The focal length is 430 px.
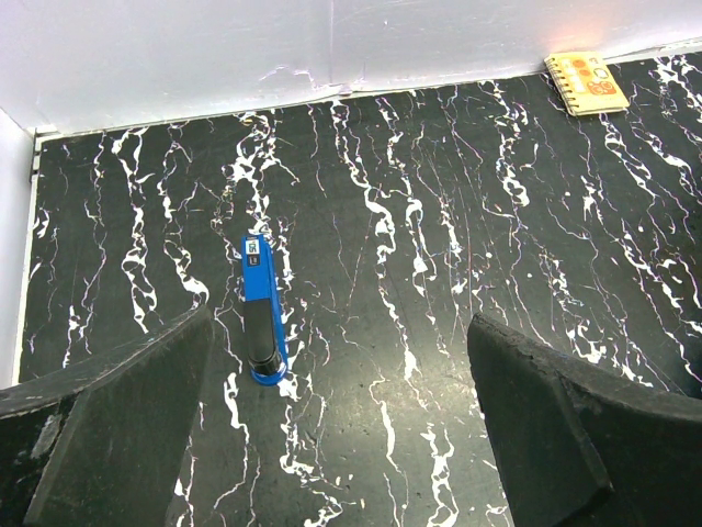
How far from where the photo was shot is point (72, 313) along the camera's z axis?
17.50 inches

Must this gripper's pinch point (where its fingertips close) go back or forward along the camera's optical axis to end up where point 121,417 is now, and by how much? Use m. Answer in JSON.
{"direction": "back", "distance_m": 0.059}

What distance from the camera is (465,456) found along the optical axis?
1.304 feet

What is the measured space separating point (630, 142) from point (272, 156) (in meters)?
0.461

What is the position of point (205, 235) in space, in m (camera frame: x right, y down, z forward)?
(-0.155, -0.035, 0.484)

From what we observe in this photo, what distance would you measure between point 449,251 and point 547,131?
0.753 feet

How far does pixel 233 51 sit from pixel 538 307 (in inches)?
17.66

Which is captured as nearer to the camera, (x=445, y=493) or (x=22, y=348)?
(x=445, y=493)

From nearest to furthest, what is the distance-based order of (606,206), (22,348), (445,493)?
(445,493), (22,348), (606,206)

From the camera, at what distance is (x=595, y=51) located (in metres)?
0.604

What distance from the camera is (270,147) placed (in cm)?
53.7

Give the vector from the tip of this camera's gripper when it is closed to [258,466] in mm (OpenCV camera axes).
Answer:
(-76, 163, 242)

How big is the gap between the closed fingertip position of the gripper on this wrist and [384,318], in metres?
0.306

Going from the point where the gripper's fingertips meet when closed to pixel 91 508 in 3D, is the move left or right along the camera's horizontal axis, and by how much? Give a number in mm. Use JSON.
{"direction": "left", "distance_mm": 46}

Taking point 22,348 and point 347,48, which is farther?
point 347,48

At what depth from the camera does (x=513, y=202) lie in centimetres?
51.1

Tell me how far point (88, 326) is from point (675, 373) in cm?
60.1

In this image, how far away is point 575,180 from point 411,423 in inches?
14.03

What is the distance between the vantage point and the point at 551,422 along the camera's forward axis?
3.48 inches

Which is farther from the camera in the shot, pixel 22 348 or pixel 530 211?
pixel 530 211

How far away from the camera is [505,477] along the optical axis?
115 millimetres

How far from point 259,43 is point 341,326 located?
338 mm

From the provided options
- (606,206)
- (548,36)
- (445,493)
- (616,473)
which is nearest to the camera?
(616,473)

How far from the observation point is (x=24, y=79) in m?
0.478

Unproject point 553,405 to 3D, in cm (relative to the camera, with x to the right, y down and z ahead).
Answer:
(4.3, 2.8, 8.7)

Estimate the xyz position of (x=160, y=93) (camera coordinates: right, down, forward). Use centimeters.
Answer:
(-22.6, -21.4, 52.9)

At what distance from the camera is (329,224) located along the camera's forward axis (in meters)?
0.494
